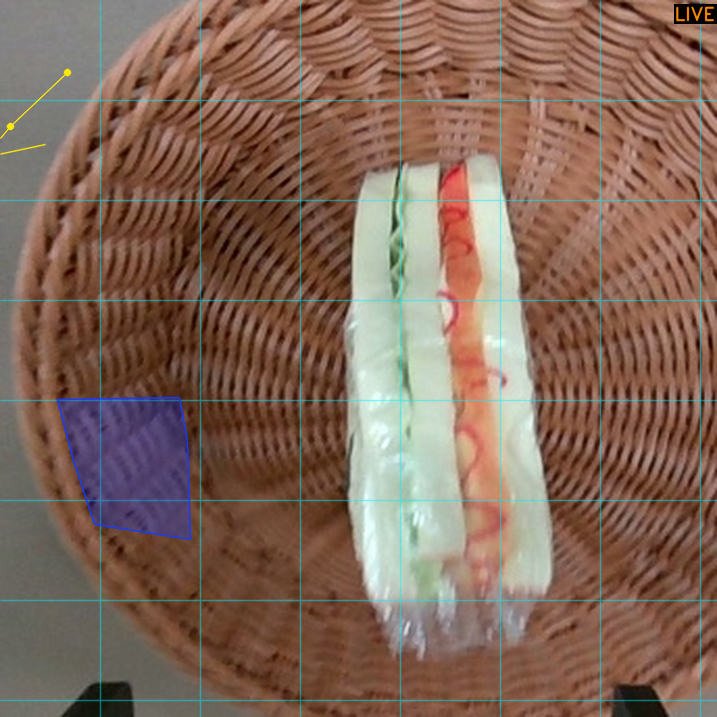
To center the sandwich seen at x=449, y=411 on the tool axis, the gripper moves 1.5cm to the right and 4.9cm up.
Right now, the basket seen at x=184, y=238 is 19.6cm from the gripper tips.
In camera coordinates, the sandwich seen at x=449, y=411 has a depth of 22.1cm.
